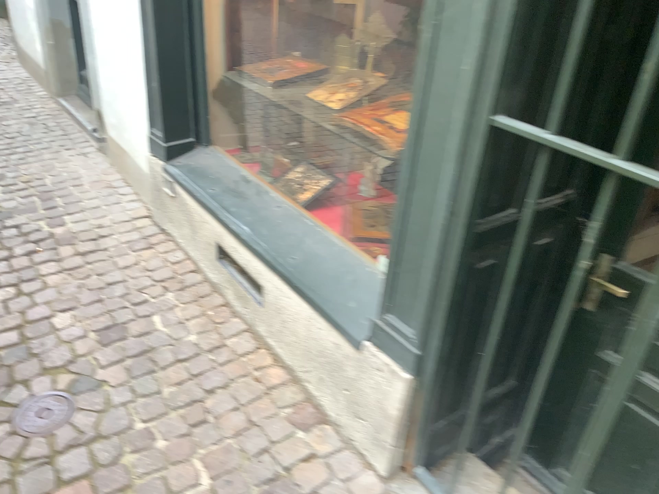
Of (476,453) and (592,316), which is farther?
(476,453)

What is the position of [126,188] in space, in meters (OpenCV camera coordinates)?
(-1.14, -0.34, 3.15)

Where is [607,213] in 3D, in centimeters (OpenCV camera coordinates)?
(82, -10, 158)

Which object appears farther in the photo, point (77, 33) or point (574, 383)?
point (77, 33)

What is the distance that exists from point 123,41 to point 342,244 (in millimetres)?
1616

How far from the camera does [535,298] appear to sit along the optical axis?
1.76 metres

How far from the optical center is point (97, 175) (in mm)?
3285

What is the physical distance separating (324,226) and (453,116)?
1.02 metres

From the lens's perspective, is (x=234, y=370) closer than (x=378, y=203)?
Yes

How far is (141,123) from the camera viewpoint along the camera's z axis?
2.66 meters

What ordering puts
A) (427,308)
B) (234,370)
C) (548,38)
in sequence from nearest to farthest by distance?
1. (548,38)
2. (427,308)
3. (234,370)

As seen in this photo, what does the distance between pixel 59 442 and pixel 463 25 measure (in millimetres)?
1592

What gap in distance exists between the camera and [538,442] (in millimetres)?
1970

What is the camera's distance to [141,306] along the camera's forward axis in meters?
2.26

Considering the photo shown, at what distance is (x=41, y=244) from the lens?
103 inches

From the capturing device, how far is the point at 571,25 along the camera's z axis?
1237 millimetres

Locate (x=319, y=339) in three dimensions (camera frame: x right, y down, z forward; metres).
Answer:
(-0.01, 0.28, 1.68)

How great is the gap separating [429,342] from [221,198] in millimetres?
1157

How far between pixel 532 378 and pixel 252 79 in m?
1.61

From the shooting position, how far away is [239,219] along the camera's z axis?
2096 mm

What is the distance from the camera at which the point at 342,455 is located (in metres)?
1.65

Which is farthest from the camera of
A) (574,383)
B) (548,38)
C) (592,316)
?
(574,383)

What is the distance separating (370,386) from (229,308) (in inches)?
36.1
